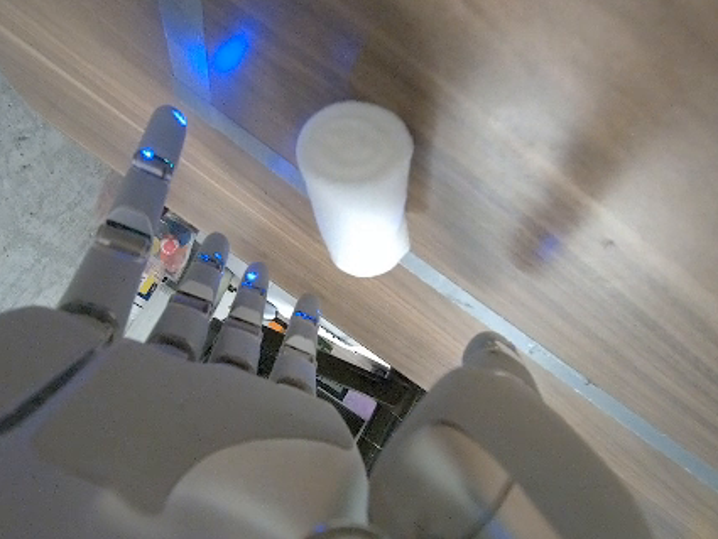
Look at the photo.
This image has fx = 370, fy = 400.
Question: For this image, determine the depth of pixel column 266, row 87. Answer in cm. A rough figure will do. Format: JSON
Answer: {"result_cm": 13}

Question: What is the depth value of the bandage seen at column 357, row 185 in cm? A rough figure will do. Format: JSON
Answer: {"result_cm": 11}

Question: Calculate the distance from pixel column 629, row 130 to the bandage seen at column 357, row 185. Answer in cm. A rough figure will do. Format: JSON
Answer: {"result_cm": 6}

Question: Compare pixel column 416, row 318 with pixel column 629, row 130: which one is closer to the camera? Format: JSON
Answer: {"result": "pixel column 629, row 130"}

Question: What's the length of the vector from pixel column 416, row 318 to pixel column 384, row 7 in cm? A rough figure will do. Format: JSON
Answer: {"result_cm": 19}

Question: From this vantage point, how far off is pixel column 627, row 333 in cm? A rough figure will do. Format: JSON
Answer: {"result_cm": 15}

Question: I'm checking: pixel column 384, row 7 further than 17 cm from the camera? Format: JSON
Answer: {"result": false}

Question: Judge whether pixel column 693, row 247 lies more than 6 cm away from the camera. Format: JSON
Answer: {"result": true}

